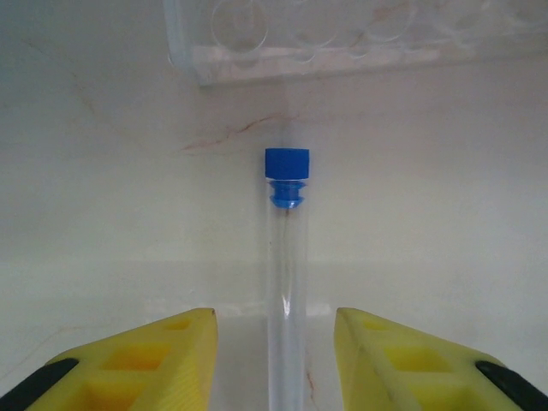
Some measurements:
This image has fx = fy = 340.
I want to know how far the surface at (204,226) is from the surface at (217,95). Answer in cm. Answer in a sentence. The real-world distance between the surface at (204,226) and the surface at (217,95) is approximately 4.9 cm.
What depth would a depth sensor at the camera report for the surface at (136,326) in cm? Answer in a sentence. Looking through the camera, the surface at (136,326) is about 13.6 cm away.
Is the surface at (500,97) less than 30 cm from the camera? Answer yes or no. yes
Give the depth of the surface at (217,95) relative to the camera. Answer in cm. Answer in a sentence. The z-distance from the camera to the surface at (217,95) is 12.0 cm.
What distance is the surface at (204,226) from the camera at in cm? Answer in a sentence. The range from the camera to the surface at (204,226) is 12.9 cm.
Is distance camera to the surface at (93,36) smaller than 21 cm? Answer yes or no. yes
